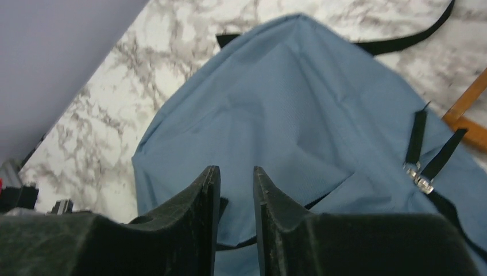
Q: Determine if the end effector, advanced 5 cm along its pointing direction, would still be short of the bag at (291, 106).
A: Yes.
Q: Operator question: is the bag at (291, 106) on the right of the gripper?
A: Yes.
